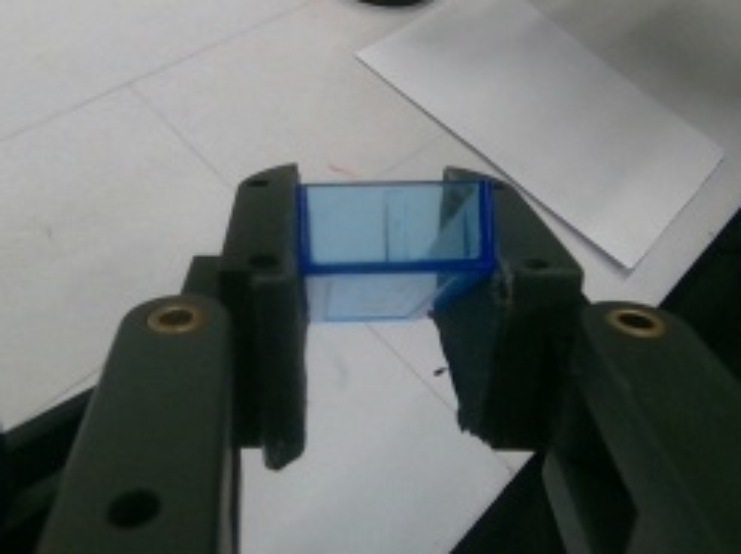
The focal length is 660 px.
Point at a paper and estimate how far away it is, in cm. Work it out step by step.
Location: (603, 155)
Edge pixels: (426, 16), (676, 210)
Size in pixels = √((676 - 426)² + (210 - 16)²) = 316 px
Actual size ≈ 14.4 cm
Depth = focal length × actual size / size in pixels = 660 × 14.4 / 316 = 30.1 cm
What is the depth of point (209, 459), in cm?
6.0
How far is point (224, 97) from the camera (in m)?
0.259
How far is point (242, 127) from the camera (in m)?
0.253
